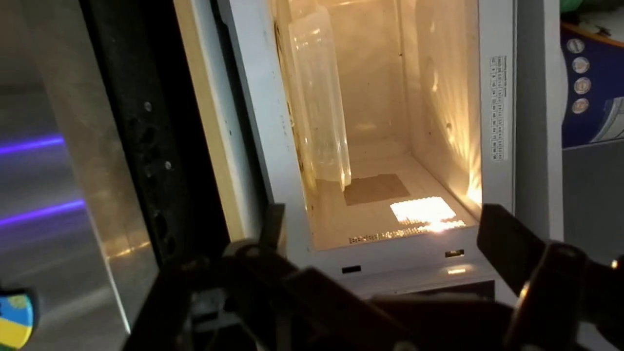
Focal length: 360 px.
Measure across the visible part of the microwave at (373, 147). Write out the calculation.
Physical size ≈ 38.6 cm
Opposite edges: (208, 147), (559, 147)
Size in the image = 559 - 208 = 351 px
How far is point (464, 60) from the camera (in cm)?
44.0
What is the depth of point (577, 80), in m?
0.42
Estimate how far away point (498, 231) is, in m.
0.14
